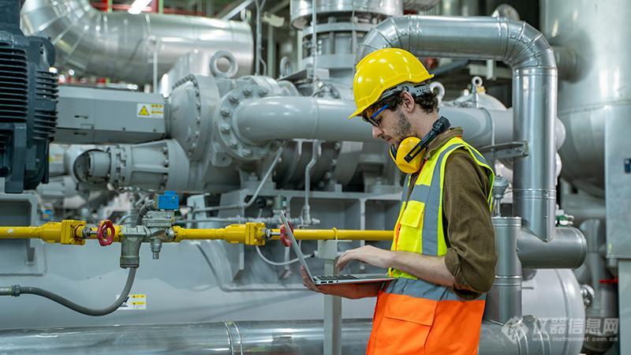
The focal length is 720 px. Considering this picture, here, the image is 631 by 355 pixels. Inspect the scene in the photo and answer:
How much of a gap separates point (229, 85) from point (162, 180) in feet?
2.08

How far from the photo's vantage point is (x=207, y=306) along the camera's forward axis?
352cm

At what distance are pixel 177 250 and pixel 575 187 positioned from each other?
4140 mm

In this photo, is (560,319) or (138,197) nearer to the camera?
(560,319)

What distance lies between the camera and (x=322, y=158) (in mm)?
3906

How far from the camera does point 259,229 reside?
2.70 meters

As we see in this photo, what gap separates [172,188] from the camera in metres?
3.92

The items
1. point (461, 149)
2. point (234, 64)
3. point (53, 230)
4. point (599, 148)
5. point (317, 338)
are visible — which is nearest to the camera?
point (461, 149)

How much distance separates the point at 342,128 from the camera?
3.46 meters

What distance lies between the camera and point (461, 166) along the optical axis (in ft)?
5.58

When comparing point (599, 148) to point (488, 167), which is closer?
point (488, 167)

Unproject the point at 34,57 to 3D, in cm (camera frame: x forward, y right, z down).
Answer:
(327, -127, -54)

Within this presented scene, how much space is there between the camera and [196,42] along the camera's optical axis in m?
6.19

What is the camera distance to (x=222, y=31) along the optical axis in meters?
6.27

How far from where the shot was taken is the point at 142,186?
3883 mm

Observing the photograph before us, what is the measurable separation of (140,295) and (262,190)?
2.63 feet

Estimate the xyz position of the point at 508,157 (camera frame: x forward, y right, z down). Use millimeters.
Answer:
(3623, 967, -101)

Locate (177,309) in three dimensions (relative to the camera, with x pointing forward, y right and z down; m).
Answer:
(3.46, -0.66, 0.63)

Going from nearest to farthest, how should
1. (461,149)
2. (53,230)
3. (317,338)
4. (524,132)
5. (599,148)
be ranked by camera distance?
(461,149), (53,230), (317,338), (524,132), (599,148)

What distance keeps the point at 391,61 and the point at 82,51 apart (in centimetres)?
460

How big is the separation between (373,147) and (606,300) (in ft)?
10.4

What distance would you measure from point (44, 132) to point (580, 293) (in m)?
3.08

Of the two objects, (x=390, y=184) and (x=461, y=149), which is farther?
(x=390, y=184)
